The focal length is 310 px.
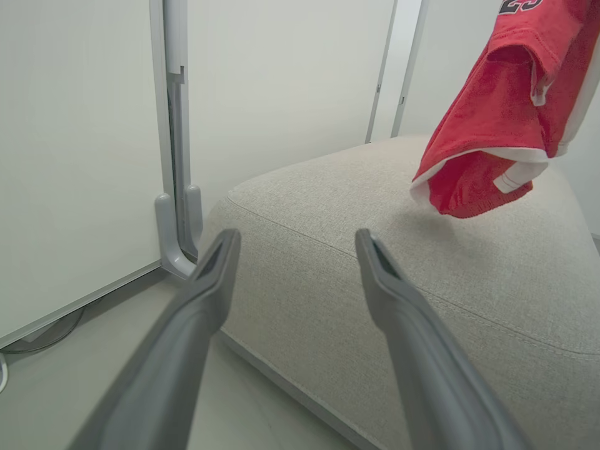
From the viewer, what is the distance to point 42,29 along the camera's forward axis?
1.341ft

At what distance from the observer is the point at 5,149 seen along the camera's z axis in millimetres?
424

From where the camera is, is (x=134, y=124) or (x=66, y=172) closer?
(x=66, y=172)

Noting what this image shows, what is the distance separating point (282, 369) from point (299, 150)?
785 mm

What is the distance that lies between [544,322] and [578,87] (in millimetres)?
210

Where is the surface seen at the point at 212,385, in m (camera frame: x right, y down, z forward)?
(-0.157, 0.291, 0.557)

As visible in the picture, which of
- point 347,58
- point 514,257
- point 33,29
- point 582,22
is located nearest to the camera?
point 582,22

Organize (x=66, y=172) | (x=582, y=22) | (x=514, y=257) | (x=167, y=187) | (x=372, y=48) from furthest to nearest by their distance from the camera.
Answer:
1. (x=372, y=48)
2. (x=167, y=187)
3. (x=66, y=172)
4. (x=514, y=257)
5. (x=582, y=22)

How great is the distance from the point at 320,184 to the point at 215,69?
406 millimetres

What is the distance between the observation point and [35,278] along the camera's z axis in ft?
1.706

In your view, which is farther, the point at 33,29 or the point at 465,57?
the point at 465,57

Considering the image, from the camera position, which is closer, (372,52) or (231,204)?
(231,204)

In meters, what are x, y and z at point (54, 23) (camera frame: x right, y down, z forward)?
(-0.353, -0.289, 0.416)

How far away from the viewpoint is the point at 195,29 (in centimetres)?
59.5

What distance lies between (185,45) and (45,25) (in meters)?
0.237

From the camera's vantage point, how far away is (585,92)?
23.6 centimetres

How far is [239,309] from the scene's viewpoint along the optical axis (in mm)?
465

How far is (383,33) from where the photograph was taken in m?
1.266

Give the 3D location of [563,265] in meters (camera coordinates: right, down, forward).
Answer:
(0.305, 0.047, 0.338)

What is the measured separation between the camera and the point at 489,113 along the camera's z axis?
26.7cm

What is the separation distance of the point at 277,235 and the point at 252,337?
0.576 ft

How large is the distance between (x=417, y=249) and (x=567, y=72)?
210mm

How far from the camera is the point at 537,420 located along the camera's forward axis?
25.7 cm
